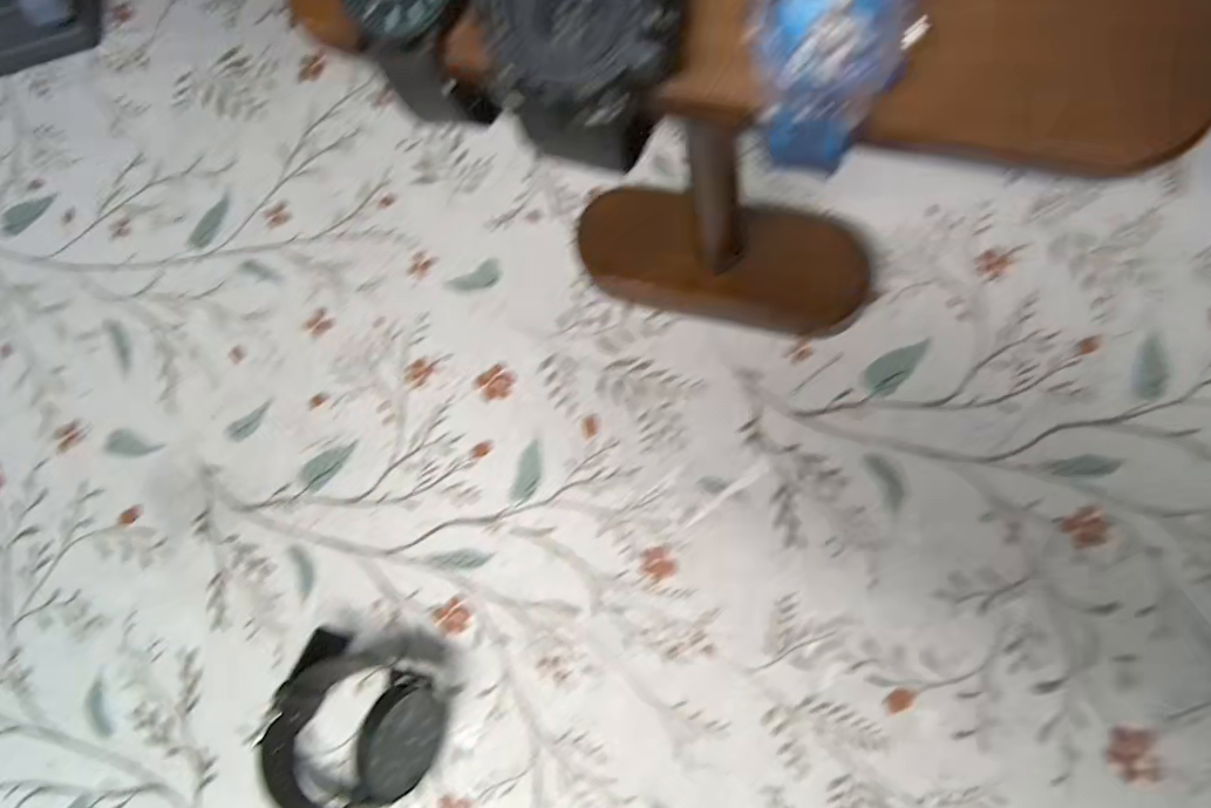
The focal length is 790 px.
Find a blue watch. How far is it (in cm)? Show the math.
Location: (834, 20)
Opposite edges: (756, 0), (903, 65)
Span in pixels = √((903 − 756)² + (65 − 0)²) = 161 px
True span ≈ 3.8 cm
Depth = focal length × true span / span in pixels = 790 × 3.8 / 161 = 18.6 cm
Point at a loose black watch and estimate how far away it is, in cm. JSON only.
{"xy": [360, 737], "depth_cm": 28.4}
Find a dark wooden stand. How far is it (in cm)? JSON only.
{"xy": [1055, 69], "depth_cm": 18.6}
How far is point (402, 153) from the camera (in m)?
0.390
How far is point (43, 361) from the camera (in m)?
0.392
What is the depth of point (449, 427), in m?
0.352
